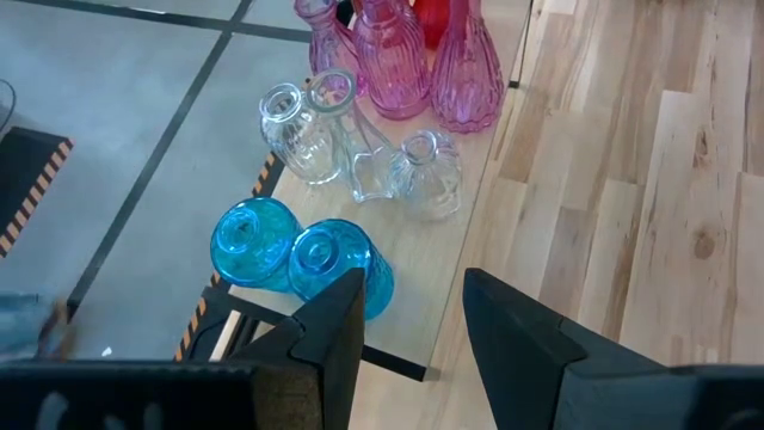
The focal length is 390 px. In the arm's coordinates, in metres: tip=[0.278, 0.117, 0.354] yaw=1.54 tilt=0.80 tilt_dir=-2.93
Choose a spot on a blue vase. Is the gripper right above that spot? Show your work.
Blue vase: pixel (258, 228)
Where the gripper would land: (471, 364)
Offset right in the picture ~ -0.133 m
Offset up in the picture ~ 0.079 m
Picture right, in the arm's axes = (cos(yaw), sin(yaw)) = (cos(1.54), sin(1.54)) = (0.031, 1.000)
Picture up, in the arm's axes = (-sin(yaw), cos(yaw)) = (-1.000, 0.031)
Move = offset right * picture right + offset up * picture up = -0.133 * (0.031, 1.000) + 0.079 * (-1.000, 0.031) = (-0.083, -0.131) m
Goal = tip + move = (0.278, 0.117) + (-0.083, -0.131) = (0.195, -0.014) m
Distance to move = sqrt((-0.083)**2 + (-0.131)**2) = 0.155 m
Lined up (within 0.02 m)? 0.155 >= 0.02, so no
